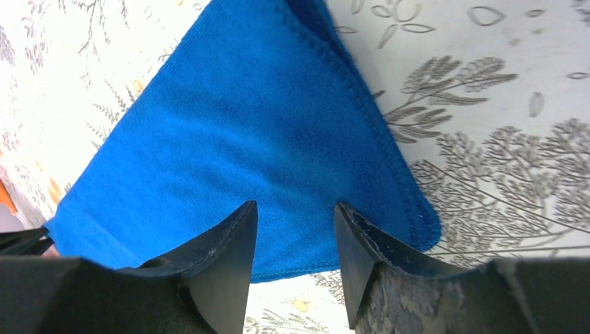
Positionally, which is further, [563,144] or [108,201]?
[108,201]

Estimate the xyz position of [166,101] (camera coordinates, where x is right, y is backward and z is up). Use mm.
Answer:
(-83, -190, 44)

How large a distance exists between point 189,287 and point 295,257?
13.3 cm

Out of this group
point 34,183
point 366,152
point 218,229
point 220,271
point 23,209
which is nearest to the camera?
point 220,271

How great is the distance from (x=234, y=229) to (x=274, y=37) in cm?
8.2

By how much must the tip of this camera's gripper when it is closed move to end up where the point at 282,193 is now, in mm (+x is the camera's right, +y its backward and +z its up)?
(-8, -17, 5)

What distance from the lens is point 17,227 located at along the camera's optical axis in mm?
705

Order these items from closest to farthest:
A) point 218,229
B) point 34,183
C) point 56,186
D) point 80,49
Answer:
point 218,229 → point 80,49 → point 56,186 → point 34,183

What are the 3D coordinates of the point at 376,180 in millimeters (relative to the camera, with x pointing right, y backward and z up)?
(34, -133, -4)

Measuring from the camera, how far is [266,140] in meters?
0.156

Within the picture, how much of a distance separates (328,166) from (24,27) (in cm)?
30.6

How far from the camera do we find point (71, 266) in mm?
34

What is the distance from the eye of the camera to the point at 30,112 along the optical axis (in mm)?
343

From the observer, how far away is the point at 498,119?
0.100m

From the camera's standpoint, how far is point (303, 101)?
0.135 metres

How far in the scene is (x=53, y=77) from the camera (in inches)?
10.73

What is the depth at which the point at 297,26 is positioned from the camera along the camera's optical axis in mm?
122

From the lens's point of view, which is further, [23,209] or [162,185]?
[23,209]

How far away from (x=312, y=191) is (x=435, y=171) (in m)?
0.060

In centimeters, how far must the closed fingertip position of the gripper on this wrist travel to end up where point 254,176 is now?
3.6

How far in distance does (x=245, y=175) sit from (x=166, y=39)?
0.090 meters

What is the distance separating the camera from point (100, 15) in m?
0.196

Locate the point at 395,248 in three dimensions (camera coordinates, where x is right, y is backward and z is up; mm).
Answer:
(28, -87, -22)

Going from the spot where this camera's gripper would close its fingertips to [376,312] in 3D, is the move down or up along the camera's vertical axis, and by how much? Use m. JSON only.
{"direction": "down", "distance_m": 0.017}

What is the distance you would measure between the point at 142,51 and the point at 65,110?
0.165 meters

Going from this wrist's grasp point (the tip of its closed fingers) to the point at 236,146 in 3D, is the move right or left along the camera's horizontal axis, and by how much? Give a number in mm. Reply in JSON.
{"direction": "left", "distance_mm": 33}

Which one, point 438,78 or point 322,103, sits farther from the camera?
point 322,103
